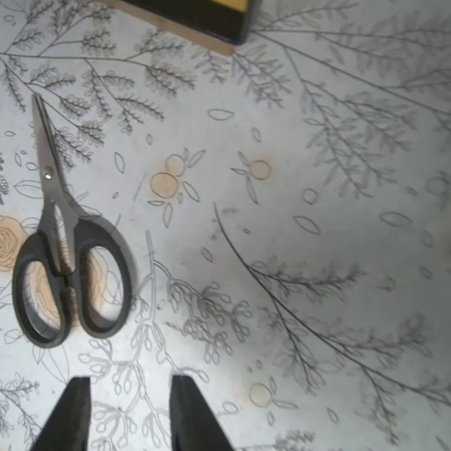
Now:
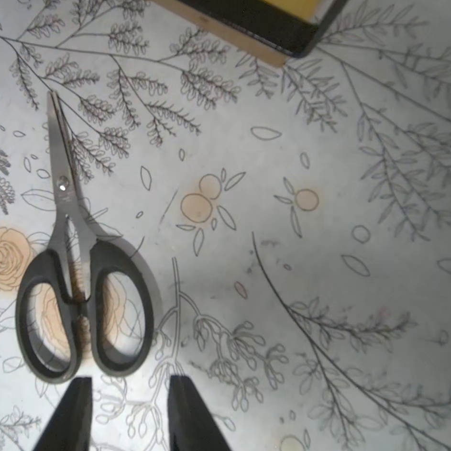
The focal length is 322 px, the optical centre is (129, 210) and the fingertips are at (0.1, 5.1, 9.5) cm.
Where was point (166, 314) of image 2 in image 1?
[142, 282]
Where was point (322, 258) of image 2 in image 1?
[276, 221]
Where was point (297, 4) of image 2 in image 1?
out of view
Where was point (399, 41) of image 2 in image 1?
[333, 23]
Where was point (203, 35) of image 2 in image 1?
[162, 33]
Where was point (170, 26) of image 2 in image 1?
[133, 28]
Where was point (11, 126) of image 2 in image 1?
[3, 127]
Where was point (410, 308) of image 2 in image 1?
[358, 259]
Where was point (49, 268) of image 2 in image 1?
[38, 247]
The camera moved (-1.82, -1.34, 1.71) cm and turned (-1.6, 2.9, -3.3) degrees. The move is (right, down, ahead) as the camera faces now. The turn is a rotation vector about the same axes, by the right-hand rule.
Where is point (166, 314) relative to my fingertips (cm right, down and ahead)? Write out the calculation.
Same point in image 1: (142, 282)
Lens distortion: small
With the camera's turn undone = (142, 282) rotated by (1.6, -2.9, 3.3) degrees = (122, 273)
Shift in x = 122 − 166 = -44 px
Pixels from centre = 122 − 129 = -7 px
Depth = (focal length × move right − pixels from centre × move ahead) / shift = (322 × (-1.82) − (-7) × 1.71) / (-44) = (-586.04 − (-11.97)) / (-44) = -574.07 / (-44) = 13.0 cm
Right of the camera ≈ 1.5 cm
Down from the camera ≈ 3.9 cm
Offset = (right, down, depth) − fingertips = (1.5, 3.9, 13.0) − (0.1, 5.1, 9.5) = (1.4, -1.2, 3.5) cm
Between the fingers? no
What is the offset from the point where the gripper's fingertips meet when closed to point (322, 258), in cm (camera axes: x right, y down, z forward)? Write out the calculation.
Same point in image 1: (276, 221)
Lens distortion: small
With the camera's turn undone = (276, 221) rotated by (1.6, -2.9, 3.3) degrees = (256, 220)
Shift in x = 256 − 322 = -66 px
Pixels from centre = 256 − 129 = 127 px
Depth = (focal length × move right − pixels from centre × move ahead) / shift = (322 × (-1.82) − 127 × 1.71) / (-66) = (-586.04 − 217.17) / (-66) = -803.21 / (-66) = 12.2 cm
Right of the camera = (x − centre x) × depth / focal length = (322 − 129) × 12.2 / 322 = 7.3 cm
Down from the camera = (y − centre y) × depth / focal length = (258 − 210) × 12.2 / 322 = 1.8 cm
Offset = (right, down, depth) − fingertips = (7.3, 1.8, 12.2) − (0.1, 5.1, 9.5) = (7.2, -3.3, 2.7) cm
Between the fingers? no
